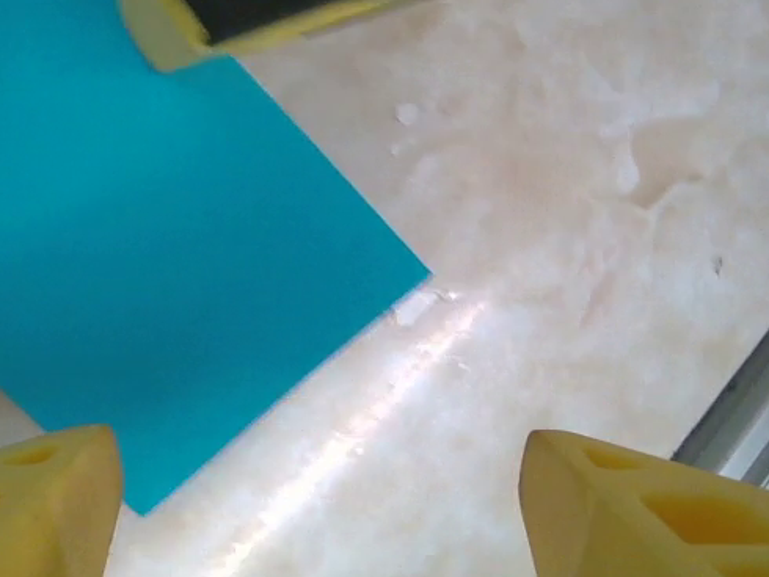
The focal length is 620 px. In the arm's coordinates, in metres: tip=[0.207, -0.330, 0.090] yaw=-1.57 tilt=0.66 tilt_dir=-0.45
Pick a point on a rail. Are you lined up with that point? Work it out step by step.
Rail: pixel (766, 402)
Going straight down, the gripper lands at: (231, 397)
Offset right in the image ≈ 0.191 m
Offset up in the image ≈ -0.009 m
Image right, in the arm's axes = (cos(yaw), sin(yaw)) = (cos(-1.57), sin(-1.57)) = (0.001, -1.000)
Image up, in the arm's axes = (-sin(yaw), cos(yaw)) = (1.000, 0.001)
Move = offset right · image right + offset up · image up = 0.191 · (0.001, -1.000) + (-0.009) · (1.000, 0.001) = (-0.009, -0.191) m
New position = tip + move = (0.207, -0.330) + (-0.009, -0.191) = (0.198, -0.521) m
Distance to move = √((-0.009)² + (-0.191)²) = 0.191 m
Lined up (within 0.02 m)? 0.191 ≥ 0.02, so no
